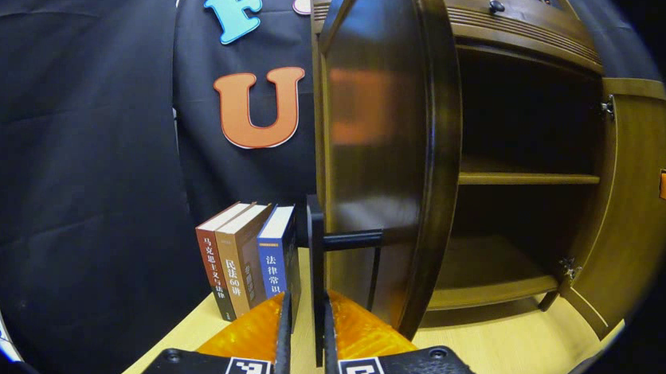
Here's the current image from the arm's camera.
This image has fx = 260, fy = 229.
direct distance point x=162, y=204–point x=95, y=150 (mm) = 306
point x=102, y=180 compared to point x=172, y=28, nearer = point x=102, y=180
point x=95, y=150 depth value (mm) = 450
